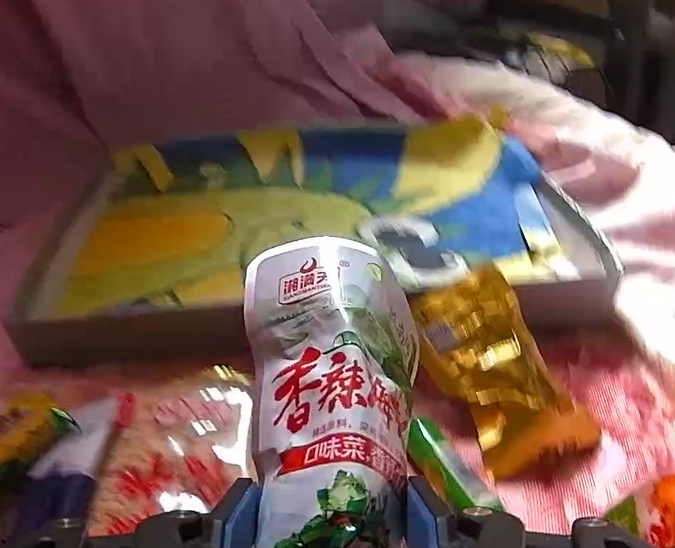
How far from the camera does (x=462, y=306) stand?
0.254 metres

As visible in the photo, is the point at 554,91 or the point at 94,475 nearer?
the point at 94,475

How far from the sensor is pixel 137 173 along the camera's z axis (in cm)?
45.4

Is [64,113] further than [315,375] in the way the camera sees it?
Yes

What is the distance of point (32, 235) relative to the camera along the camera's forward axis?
40.9cm

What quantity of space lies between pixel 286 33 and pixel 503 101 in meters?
0.266

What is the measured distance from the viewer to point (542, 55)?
63.1 centimetres

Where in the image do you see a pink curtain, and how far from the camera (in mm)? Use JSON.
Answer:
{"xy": [4, 44], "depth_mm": 459}

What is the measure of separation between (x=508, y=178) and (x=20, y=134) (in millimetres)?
500

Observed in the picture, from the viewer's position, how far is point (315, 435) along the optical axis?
0.435 ft

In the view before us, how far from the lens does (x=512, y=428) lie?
0.739 ft

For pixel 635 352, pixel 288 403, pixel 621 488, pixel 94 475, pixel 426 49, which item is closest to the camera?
pixel 288 403

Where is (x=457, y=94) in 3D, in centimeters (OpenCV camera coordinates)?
(13.1, -20.2, 55.8)

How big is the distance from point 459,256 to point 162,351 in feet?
0.651

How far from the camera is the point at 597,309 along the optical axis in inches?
11.20

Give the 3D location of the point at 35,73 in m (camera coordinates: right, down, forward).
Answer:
(-0.332, -0.240, 0.499)

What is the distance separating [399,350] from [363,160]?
33.0 cm

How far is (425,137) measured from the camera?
0.477m
